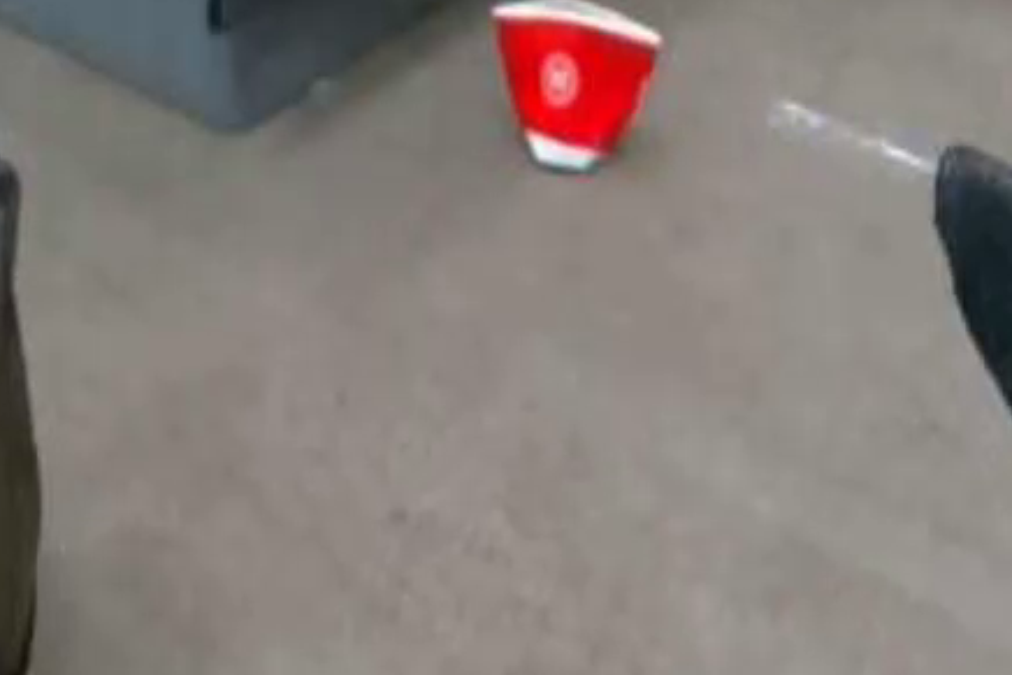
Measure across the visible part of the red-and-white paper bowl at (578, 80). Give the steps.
Physical size: about 12.9 cm
Endpoints: (512, 93), (656, 66)
Size in the image = sqrt((656 - 512)^2 + (93 - 66)^2) = 147 px
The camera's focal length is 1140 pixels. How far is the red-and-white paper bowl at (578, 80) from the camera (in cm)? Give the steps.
Distance from the camera = focal length * physical size / size in the image = 1140 * 12.9 / 147 = 100.0 cm
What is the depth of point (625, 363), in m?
0.846
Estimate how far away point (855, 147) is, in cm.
104.7
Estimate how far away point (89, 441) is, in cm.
81.4
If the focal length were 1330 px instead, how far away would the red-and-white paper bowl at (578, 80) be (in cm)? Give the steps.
Distance from the camera = focal length * physical size / size in the image = 1330 * 12.9 / 147 = 116.7 cm
